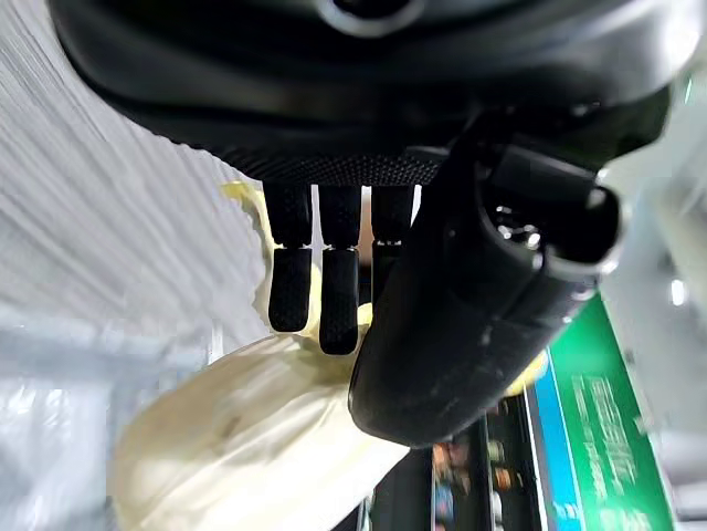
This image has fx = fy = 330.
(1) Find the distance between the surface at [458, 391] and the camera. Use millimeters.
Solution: roughly 70 millimetres
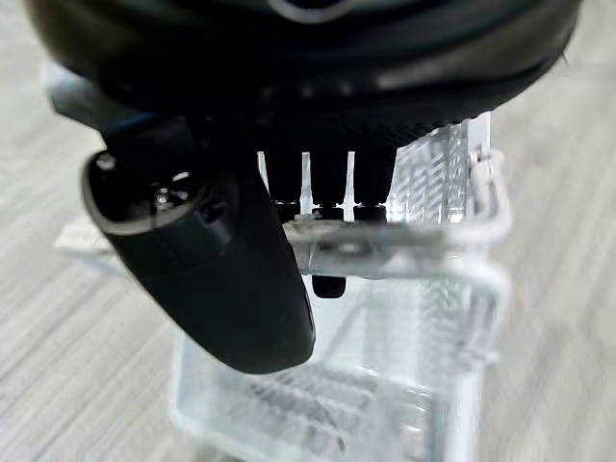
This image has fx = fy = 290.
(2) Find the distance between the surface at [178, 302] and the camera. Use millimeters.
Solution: roughly 66 millimetres
